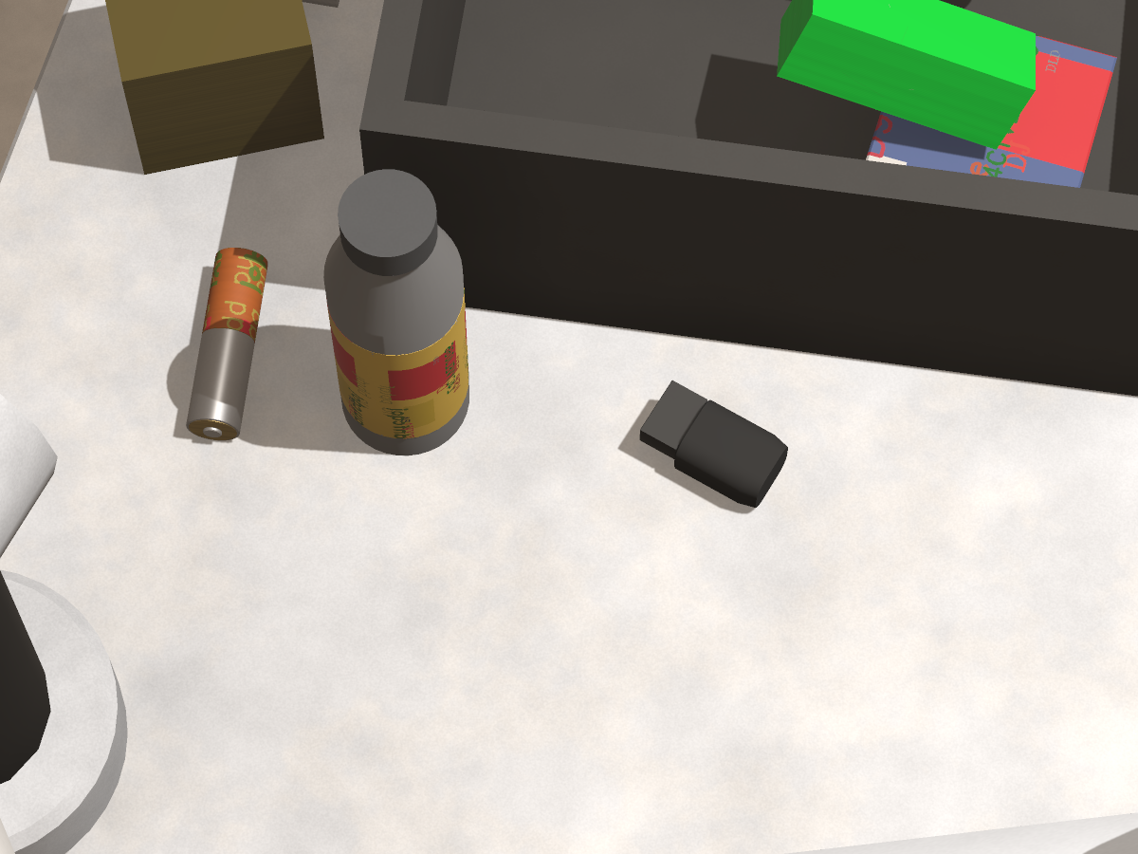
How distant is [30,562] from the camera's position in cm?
108.5

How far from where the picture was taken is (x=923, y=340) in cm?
109.5

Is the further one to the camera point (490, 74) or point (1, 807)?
point (490, 74)

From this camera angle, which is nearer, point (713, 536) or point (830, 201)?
point (830, 201)

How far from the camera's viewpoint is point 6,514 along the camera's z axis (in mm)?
873

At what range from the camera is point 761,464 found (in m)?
1.08

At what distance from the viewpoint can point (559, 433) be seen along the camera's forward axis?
3.625ft

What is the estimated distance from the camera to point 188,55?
1.09 metres

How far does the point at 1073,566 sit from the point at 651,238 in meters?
0.18

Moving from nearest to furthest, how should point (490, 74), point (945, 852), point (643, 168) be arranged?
point (945, 852) → point (643, 168) → point (490, 74)

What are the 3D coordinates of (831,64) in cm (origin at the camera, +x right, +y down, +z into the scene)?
(8.8, -12.1, 108.3)

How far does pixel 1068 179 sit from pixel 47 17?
3.855 feet

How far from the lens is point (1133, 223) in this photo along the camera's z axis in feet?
3.29

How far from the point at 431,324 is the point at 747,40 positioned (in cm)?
21.2

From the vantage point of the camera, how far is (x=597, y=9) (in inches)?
45.96

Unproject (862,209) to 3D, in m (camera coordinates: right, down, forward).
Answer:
(0.092, -0.068, 1.015)

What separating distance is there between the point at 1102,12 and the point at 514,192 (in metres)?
0.26
